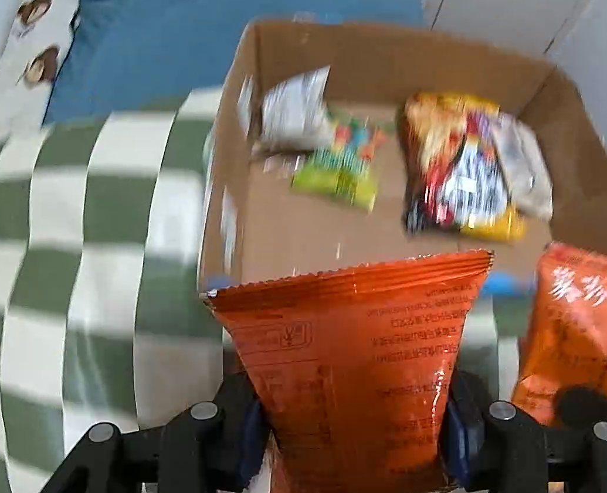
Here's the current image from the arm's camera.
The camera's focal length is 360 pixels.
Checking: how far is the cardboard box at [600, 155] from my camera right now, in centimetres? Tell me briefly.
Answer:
The cardboard box at [600, 155] appears at a camera distance of 25.4 cm.
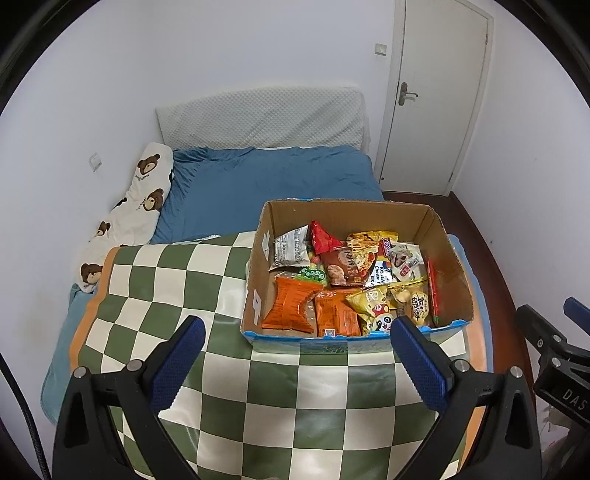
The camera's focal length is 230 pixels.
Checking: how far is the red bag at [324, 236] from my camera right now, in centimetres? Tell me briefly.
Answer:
The red bag at [324, 236] appears at a camera distance of 42.3 cm.
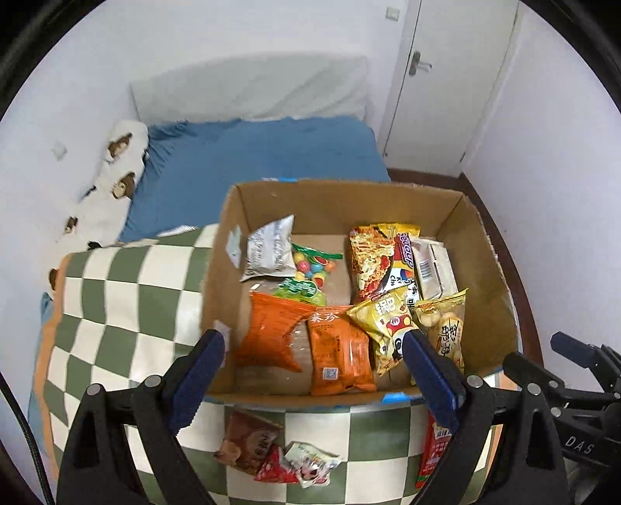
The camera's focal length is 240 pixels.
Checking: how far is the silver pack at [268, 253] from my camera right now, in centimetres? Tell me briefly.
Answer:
The silver pack at [268, 253] appears at a camera distance of 30.2 cm.
